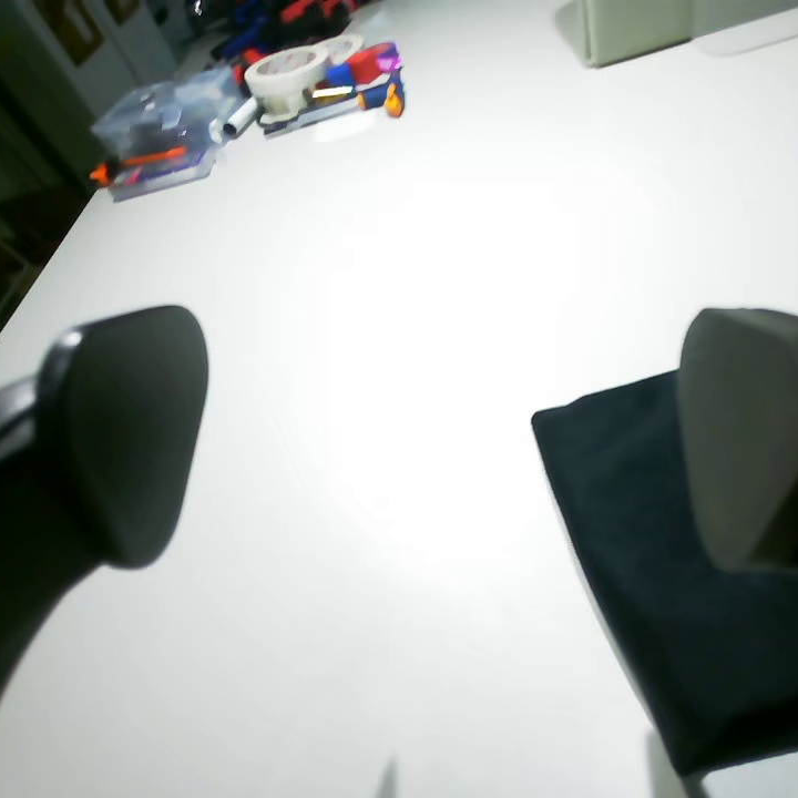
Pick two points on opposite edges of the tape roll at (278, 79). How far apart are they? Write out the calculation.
Physical size ≈ 10.2 cm
Opposite edges: (257, 97), (328, 62)
Apparent size = √((328 − 257)² + (97 − 62)²) = 79 px
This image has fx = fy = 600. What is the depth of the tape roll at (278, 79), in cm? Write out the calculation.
Distance = focal length × physical size ÷ apparent size = 600 × 10.2 ÷ 79 = 77.5 cm
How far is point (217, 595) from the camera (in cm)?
33.2
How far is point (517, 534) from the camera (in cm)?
30.1
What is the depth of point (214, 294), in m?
0.544
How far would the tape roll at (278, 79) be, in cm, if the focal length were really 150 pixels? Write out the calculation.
Distance = focal length × physical size ÷ apparent size = 150 × 10.2 ÷ 79 = 19.4 cm
